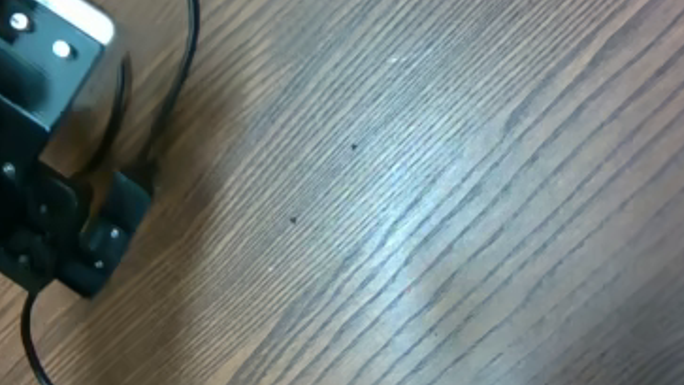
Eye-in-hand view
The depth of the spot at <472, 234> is 12.0 inches.
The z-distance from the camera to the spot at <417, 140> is 12.4 inches.
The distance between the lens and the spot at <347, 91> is 12.8 inches.
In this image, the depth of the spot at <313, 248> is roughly 12.8 inches.
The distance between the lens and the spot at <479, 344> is 11.9 inches.
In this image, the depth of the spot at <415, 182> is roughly 12.4 inches.
